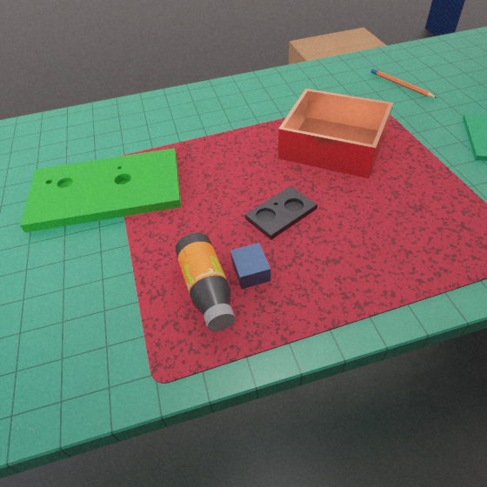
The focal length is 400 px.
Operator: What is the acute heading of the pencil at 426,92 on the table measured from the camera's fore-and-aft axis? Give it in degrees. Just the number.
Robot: 34
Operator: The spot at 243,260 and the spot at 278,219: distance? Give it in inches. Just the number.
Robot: 3.6
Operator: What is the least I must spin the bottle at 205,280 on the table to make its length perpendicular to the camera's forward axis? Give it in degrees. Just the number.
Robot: 70
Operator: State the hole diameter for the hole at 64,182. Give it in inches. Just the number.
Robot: 0.9
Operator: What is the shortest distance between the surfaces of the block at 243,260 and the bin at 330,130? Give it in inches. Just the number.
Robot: 7.4
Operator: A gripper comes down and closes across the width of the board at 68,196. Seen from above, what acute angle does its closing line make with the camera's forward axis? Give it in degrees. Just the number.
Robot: 10
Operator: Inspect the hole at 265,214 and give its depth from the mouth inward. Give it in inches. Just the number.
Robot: 0.2
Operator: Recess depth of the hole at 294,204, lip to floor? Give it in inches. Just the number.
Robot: 0.3
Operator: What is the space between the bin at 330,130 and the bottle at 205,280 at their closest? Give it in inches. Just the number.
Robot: 8.1
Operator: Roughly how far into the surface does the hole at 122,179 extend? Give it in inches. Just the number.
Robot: 0.5
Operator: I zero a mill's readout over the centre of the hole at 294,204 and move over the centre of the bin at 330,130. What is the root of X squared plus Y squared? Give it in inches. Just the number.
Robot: 6.3
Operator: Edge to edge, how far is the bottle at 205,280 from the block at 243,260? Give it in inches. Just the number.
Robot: 0.6
